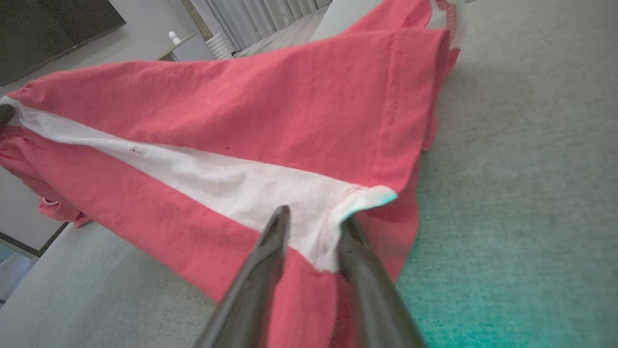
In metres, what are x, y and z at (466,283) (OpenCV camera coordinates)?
(0.060, 0.035, 0.090)

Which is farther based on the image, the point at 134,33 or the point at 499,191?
the point at 134,33

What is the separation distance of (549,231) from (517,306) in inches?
1.26

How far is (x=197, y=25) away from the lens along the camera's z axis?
110.26 inches

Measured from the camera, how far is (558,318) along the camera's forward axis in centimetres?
7.3

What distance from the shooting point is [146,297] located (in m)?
0.172

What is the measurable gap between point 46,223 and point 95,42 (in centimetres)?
159.3

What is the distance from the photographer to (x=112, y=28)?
2.041 m

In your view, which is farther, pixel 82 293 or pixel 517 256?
pixel 82 293

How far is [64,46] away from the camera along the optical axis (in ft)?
5.622

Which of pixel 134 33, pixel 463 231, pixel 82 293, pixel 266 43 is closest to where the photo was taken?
pixel 463 231

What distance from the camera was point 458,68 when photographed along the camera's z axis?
0.550 ft

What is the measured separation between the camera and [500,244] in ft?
0.302

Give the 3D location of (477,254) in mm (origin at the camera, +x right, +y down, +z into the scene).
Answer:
(67, 25, 93)

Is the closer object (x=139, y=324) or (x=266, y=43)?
(x=139, y=324)

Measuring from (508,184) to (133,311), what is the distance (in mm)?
244

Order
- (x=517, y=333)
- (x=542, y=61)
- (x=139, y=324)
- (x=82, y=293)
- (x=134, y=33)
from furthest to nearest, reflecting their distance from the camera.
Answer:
(x=134, y=33)
(x=82, y=293)
(x=139, y=324)
(x=542, y=61)
(x=517, y=333)

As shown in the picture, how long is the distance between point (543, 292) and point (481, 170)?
0.056 metres

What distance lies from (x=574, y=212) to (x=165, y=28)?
3604 mm

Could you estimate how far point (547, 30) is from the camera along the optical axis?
0.154 metres

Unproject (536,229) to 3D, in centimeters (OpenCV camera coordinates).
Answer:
(8.8, 1.4, 8.9)

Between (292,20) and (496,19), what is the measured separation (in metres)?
3.693

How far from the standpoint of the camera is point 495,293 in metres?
0.084
